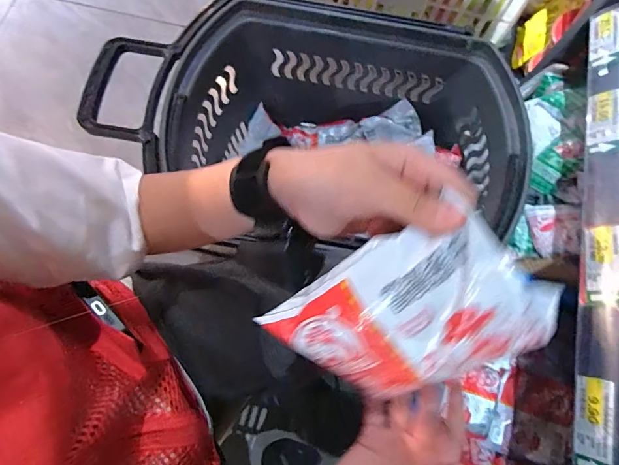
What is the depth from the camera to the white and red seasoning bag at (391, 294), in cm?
20.4
